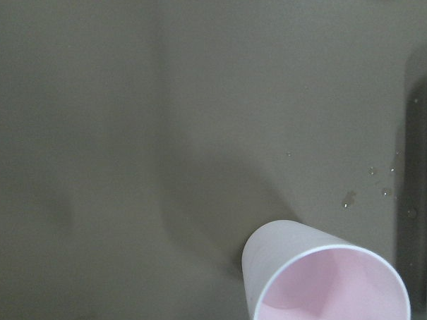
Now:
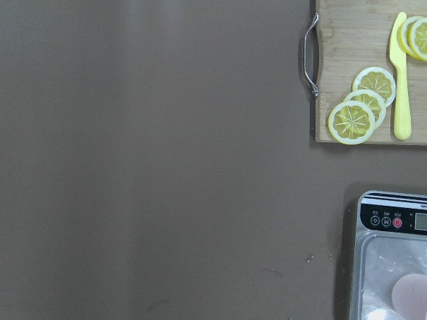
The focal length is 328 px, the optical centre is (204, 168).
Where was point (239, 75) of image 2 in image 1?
out of view
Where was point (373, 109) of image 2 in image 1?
out of view
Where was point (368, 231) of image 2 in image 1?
out of view
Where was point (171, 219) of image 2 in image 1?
[74, 163]
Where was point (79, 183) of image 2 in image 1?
out of view
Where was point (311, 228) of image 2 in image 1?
[349, 144]
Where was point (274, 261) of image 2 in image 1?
[286, 215]
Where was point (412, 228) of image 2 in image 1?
out of view
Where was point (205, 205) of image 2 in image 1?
[139, 125]
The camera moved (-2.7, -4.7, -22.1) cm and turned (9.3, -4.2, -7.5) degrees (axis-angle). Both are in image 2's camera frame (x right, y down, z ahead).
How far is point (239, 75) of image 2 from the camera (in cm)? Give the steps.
In image 1: out of view, so can't triangulate
Depth ≈ 45.4 cm
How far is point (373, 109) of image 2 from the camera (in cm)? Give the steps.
In image 1: out of view, so can't triangulate
Depth ≈ 42.6 cm
